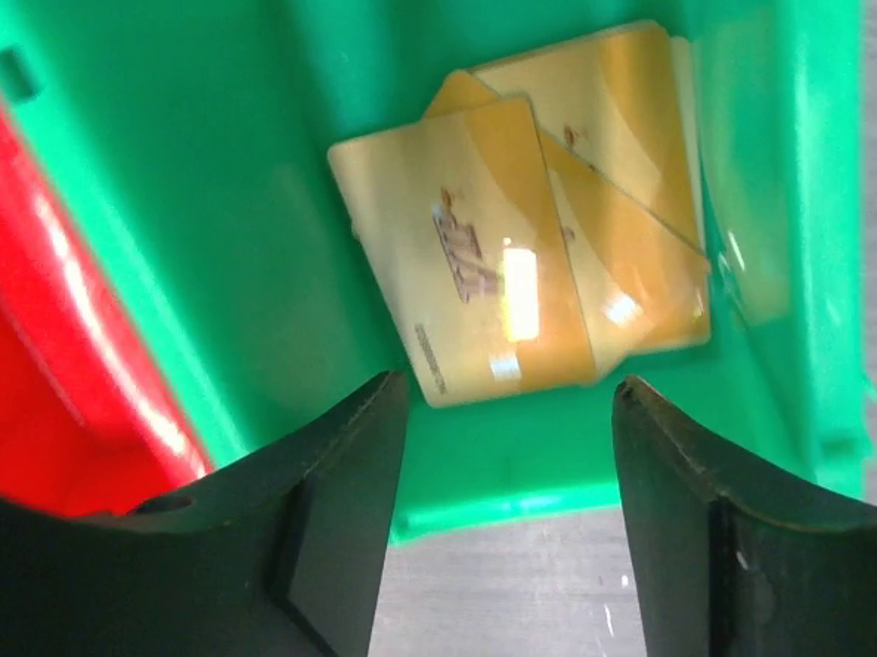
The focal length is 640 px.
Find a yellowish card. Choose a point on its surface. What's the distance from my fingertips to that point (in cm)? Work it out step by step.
Where the fingertips would meet: pixel (504, 388), depth ≈ 14.9 cm
Yellowish card: pixel (445, 188), depth ≈ 16.7 cm
Forward = object depth − fingertip depth = 16.7 − 14.9 = 1.8 cm
Right of the fingertips ≈ -1.6 cm
Down from the fingertips ≈ -5.0 cm
Straight-line distance = √(forward² + right² + down²) = √(1.8² + (-1.6)² + (-5.0)²) = 5.5 cm
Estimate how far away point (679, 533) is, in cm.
8.9
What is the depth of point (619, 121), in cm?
15.6
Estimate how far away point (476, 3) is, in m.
0.150
